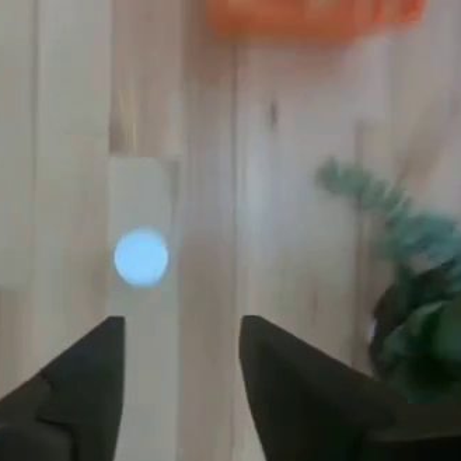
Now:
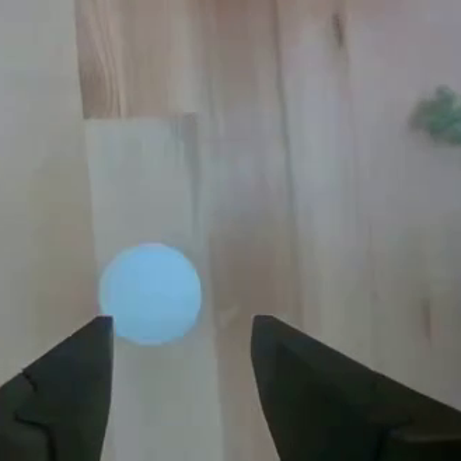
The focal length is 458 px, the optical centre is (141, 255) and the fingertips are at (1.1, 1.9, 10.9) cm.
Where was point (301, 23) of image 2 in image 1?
[251, 108]
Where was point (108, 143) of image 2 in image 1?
[123, 173]
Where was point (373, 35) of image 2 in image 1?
[294, 121]
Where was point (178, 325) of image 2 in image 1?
[154, 279]
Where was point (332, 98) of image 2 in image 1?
[266, 158]
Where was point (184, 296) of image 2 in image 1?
[159, 263]
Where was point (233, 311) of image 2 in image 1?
[191, 284]
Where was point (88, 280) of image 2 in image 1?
[100, 256]
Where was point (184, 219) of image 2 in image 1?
[165, 225]
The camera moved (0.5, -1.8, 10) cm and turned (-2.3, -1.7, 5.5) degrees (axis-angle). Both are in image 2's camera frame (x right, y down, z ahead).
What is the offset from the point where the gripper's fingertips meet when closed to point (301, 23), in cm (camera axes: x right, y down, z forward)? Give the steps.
Match in image 1: (251, 108)
Lens distortion: small
Without the rotation = (251, 108) rotated by (2.3, 1.7, -5.5) degrees = (251, 76)
Parallax in y = 76 - 23 = 53 px
Pixels from centre = 76 - 255 = -179 px
Depth = (focal length * move down - pixels from centre * move ahead) / parallax = (458 * (-1.8) - (-179) * 10) / 53 = (-824.4 - (-1790)) / 53 = 965.6 / 53 = 18.2 cm
Right of the camera = (x - centre x) * depth / focal length = (301 - 141) * 18.2 / 458 = 6.4 cm
Down from the camera = (y - centre y) * depth / focal length = (23 - 255) * 18.2 / 458 = -9.2 cm
From the fingertips = (right, down, depth) - fingertips = (6.4, -9.2, 18.2) - (1.1, 1.9, 10.9) = (5.3, -11.1, 7.3) cm
Between the fingers? no
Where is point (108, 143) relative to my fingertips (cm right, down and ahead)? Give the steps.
Match in image 1: (123, 173)
Lens distortion: small
Without the rotation = (123, 173) rotated by (2.3, 1.7, -5.5) degrees = (128, 155)
Parallax in x = 128 - 108 = 20 px
Pixels from centre = 128 - 141 = -13 px
Depth = (focal length * move right - pixels from centre * move ahead) / parallax = (458 * 0.5 - (-13) * 10) / 20 = (229 - (-130)) / 20 = 359 / 20 = 17.9 cm
Right of the camera = (x - centre x) * depth / focal length = (108 - 141) * 17.9 / 458 = -1.3 cm
Down from the camera = (y - centre y) * depth / focal length = (143 - 255) * 17.9 / 458 = -4.4 cm
From the fingertips = (right, down, depth) - fingertips = (-1.3, -4.4, 17.9) - (1.1, 1.9, 10.9) = (-2.4, -6.3, 7.0) cm
Between the fingers? no
